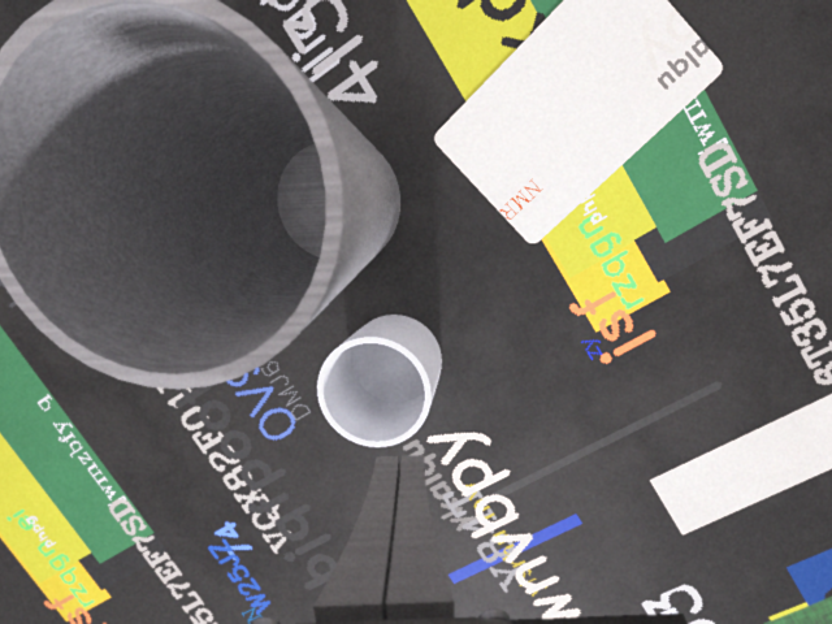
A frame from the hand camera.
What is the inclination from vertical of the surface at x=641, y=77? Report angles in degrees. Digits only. 90
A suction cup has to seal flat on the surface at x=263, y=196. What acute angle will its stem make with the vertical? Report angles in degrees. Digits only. 84
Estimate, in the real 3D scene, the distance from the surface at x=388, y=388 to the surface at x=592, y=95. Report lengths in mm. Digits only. 131
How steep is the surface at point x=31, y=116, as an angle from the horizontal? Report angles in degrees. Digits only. 84
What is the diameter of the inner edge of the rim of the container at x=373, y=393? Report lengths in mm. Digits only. 34
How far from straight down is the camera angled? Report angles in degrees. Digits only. 15
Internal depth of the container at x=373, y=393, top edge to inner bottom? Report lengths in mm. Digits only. 34
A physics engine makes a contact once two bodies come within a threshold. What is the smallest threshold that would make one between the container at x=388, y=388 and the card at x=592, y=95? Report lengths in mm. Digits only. 51
